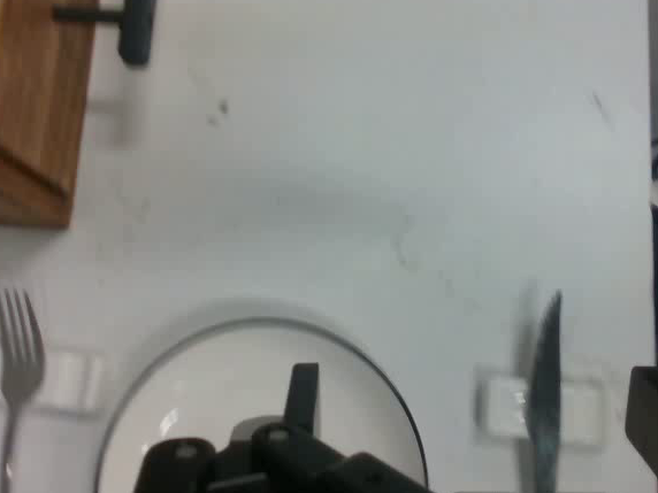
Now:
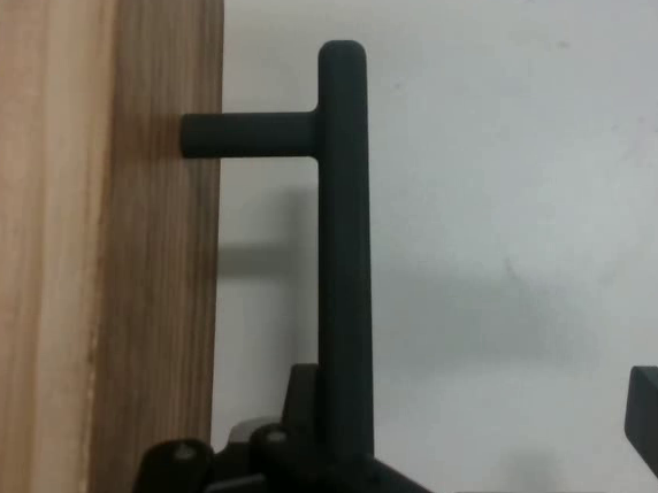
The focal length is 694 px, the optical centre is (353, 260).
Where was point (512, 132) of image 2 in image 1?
out of view
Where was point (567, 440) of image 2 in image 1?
[532, 41]
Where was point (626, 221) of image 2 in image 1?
out of view
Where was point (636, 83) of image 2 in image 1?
out of view
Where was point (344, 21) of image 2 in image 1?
out of view
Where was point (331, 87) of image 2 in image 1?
out of view
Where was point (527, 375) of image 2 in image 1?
[515, 7]
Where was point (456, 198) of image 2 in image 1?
out of view
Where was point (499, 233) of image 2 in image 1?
out of view
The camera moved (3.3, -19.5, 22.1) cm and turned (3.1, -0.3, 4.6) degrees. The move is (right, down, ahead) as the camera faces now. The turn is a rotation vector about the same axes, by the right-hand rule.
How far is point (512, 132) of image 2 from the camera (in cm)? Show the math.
Same point in image 1: out of view, so can't triangulate
Depth ~ 27.8 cm
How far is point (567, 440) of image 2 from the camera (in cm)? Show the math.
Same point in image 1: (532, 41)
Lens distortion: small
Without the rotation = (532, 41) rotated by (-3.1, 0.3, -4.6) degrees = (517, 68)
Disparity in y = 68 - 440 = -372 px
Pixels from centre = 68 - 260 = -192 px
Depth = (focal length * move down - pixels from centre * move ahead) / disparity = (694 * (-19.5) - (-192) * 22.1) / (-372) = (-13533 - (-4243.2)) / (-372) = -9289.8 / (-372) = 25.0 cm
